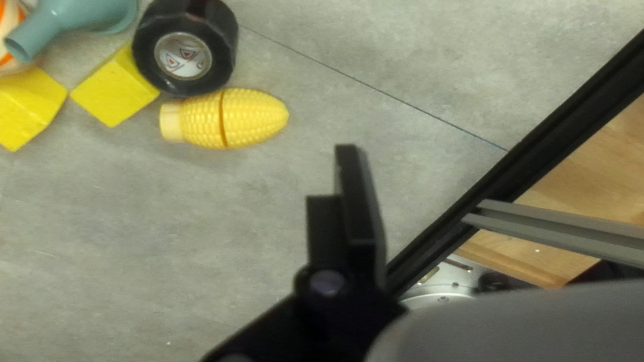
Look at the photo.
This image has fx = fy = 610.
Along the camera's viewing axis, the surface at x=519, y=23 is 35 centimeters out.
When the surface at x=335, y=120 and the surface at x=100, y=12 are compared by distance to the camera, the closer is the surface at x=100, y=12.
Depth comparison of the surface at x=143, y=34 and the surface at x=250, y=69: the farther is the surface at x=250, y=69.
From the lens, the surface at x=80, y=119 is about 41 centimeters away.
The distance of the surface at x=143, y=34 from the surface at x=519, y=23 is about 21 centimeters.
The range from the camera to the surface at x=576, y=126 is 39 centimeters.
